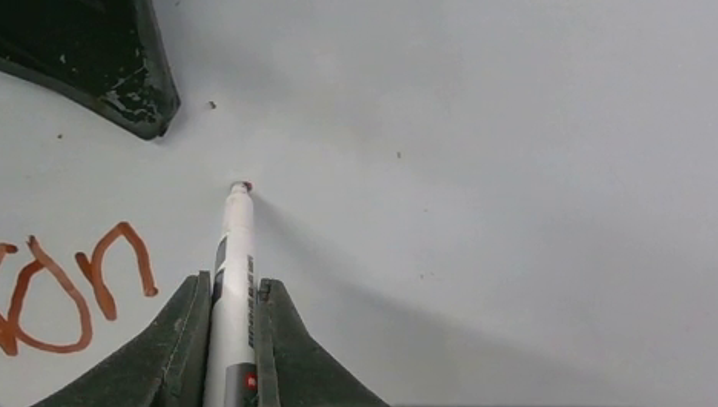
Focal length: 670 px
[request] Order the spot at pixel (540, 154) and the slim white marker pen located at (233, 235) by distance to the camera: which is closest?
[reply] The slim white marker pen located at (233, 235)
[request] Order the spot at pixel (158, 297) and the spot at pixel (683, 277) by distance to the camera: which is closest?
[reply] The spot at pixel (158, 297)
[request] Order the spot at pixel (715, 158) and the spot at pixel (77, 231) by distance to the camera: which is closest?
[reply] The spot at pixel (77, 231)
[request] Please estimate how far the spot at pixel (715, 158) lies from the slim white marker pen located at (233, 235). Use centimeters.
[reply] Roughly 14.6 cm
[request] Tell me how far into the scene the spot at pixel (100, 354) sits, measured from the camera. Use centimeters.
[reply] Roughly 20.5 cm
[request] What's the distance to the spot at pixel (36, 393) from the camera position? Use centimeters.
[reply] Roughly 20.7 cm
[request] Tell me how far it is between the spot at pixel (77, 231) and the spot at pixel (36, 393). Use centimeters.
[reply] Roughly 6.7 cm
